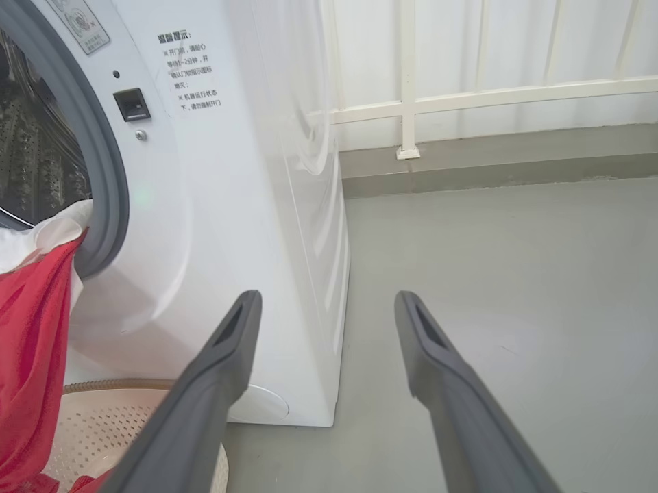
the white railing at x=495, y=95 distance to camera ... 1049 mm
closest to lens, the point at x=467, y=50 or the point at x=7, y=235 ... The point at x=7, y=235
depth to the point at x=191, y=192 ... 274 mm
distance the point at x=421, y=262 to the point at x=437, y=40 ... 710 mm
farther from viewpoint the point at x=437, y=40 vs the point at x=609, y=267 ... The point at x=437, y=40
Euclidean distance the white railing at x=495, y=95 to the point at x=467, y=50 ... 162 mm
